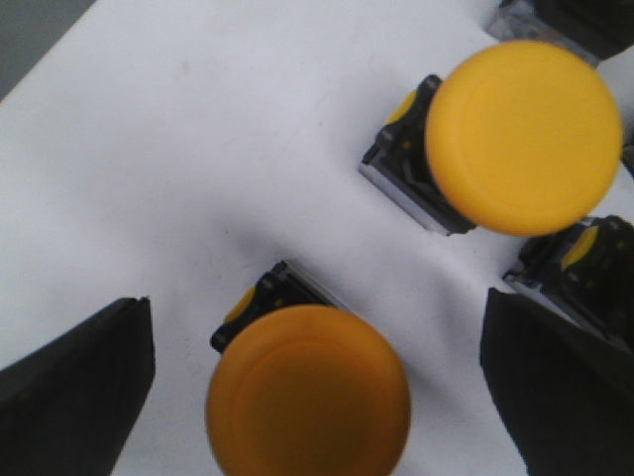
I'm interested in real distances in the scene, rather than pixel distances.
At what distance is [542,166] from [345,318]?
0.156 feet

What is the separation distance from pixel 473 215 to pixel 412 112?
0.04 m

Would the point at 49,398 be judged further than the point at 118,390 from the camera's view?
No

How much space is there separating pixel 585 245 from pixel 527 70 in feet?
0.21

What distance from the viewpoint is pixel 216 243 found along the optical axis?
0.533 ft

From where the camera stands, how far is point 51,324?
0.519 ft

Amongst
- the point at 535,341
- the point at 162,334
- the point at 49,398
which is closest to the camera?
the point at 49,398

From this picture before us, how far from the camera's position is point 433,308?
6.65 inches

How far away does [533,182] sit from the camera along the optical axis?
0.09 meters

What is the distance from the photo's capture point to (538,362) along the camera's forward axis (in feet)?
0.28

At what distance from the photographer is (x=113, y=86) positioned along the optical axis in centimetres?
16.0

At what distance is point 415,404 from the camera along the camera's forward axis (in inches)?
6.62

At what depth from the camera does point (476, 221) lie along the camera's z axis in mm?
96

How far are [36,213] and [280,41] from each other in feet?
0.32

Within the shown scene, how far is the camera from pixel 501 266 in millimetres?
171

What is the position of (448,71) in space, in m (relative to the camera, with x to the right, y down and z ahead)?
(0.045, -0.050, 0.169)

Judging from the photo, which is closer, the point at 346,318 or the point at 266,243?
the point at 346,318

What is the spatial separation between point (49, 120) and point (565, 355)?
0.16 metres

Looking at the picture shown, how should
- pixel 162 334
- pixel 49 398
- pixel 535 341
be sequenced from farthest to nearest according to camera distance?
pixel 162 334 → pixel 535 341 → pixel 49 398

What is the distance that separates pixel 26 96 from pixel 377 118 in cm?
11.5

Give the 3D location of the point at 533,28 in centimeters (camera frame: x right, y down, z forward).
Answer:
(6.8, -5.9, 15.4)

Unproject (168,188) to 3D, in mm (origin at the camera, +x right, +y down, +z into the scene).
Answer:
(-49, -9, 161)
